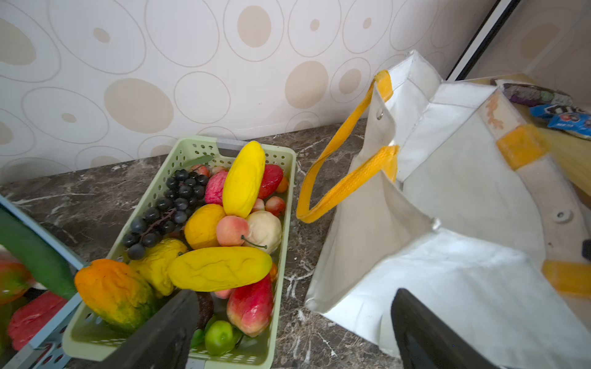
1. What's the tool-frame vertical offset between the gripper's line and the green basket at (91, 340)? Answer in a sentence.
It's 13.9 cm down.
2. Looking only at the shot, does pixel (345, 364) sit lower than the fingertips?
Yes.
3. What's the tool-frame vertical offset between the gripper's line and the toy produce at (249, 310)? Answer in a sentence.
It's 14.9 cm down.
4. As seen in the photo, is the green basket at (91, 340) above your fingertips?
No.
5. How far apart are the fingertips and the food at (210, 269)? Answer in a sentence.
The gap is 17.8 cm.
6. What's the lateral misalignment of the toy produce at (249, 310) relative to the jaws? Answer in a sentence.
It's 5.0 cm left.
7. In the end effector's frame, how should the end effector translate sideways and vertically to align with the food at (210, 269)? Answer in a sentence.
Move 9.4 cm left and 10.2 cm down.
